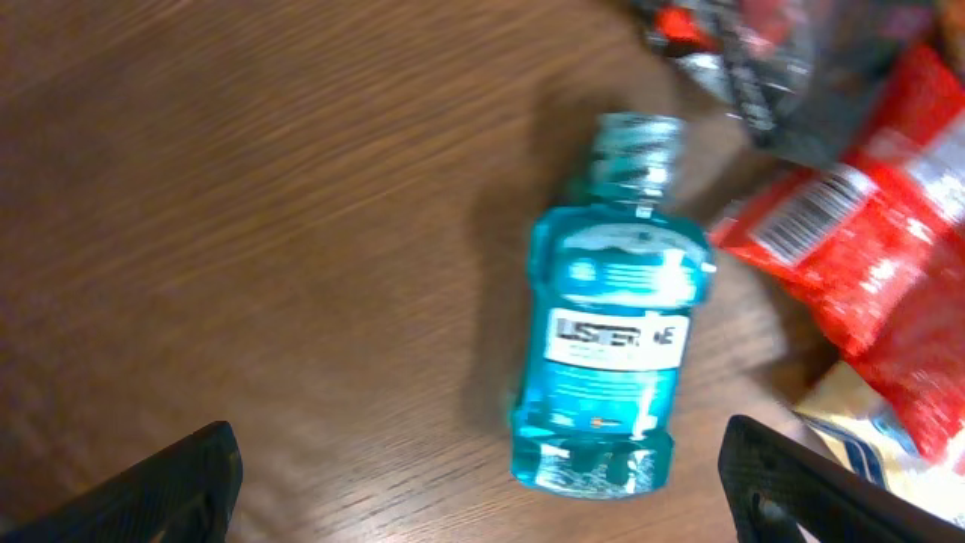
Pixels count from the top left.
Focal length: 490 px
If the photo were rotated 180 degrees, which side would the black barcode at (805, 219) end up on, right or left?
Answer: left
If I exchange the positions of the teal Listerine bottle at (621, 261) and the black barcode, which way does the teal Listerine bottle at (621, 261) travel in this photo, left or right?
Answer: right
